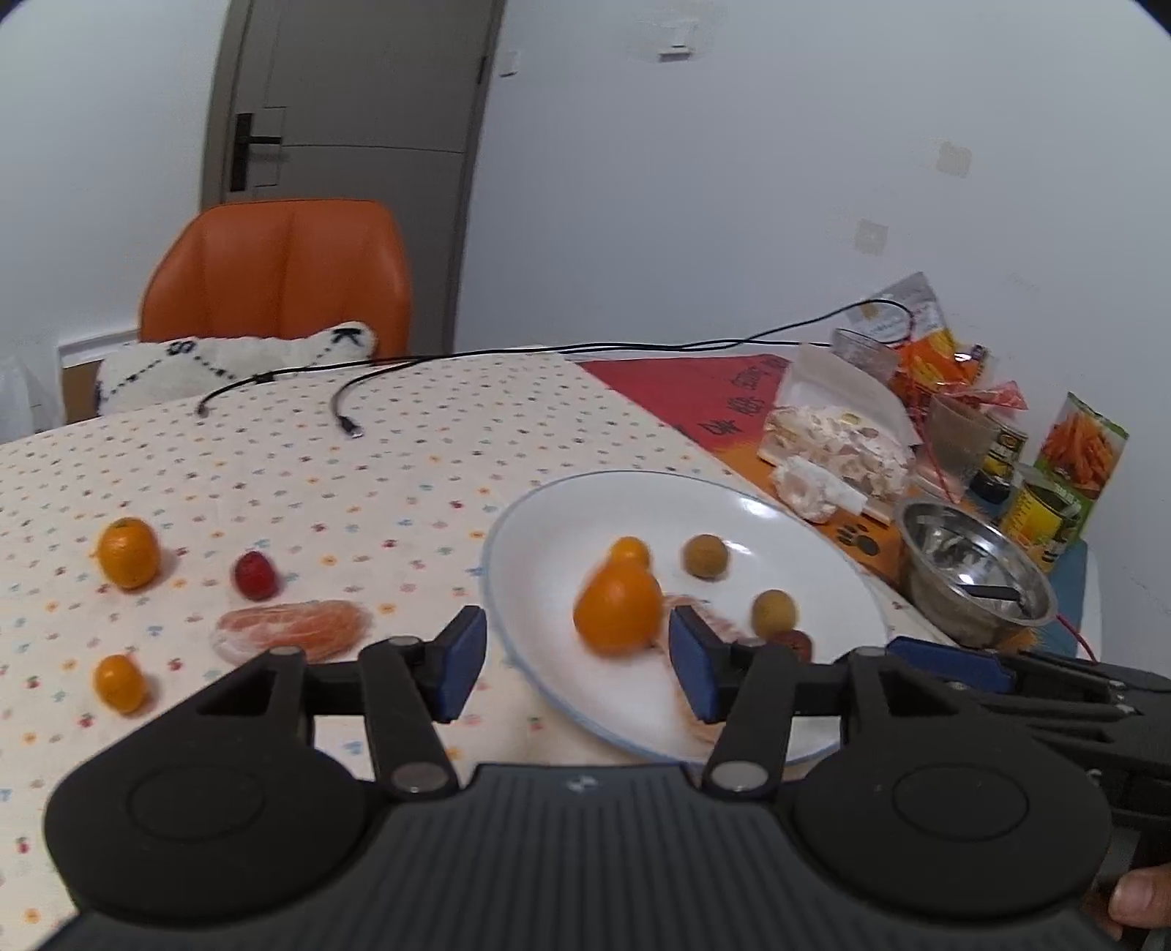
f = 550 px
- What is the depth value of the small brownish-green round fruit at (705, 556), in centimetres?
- It's 30.2 centimetres away.
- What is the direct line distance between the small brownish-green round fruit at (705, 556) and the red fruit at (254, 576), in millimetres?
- approx 242 millimetres
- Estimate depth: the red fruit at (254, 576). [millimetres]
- About 232 millimetres from the camera.
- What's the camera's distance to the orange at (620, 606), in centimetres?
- Roughly 23.5 centimetres from the viewpoint.
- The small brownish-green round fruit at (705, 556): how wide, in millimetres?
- Something like 27 millimetres.
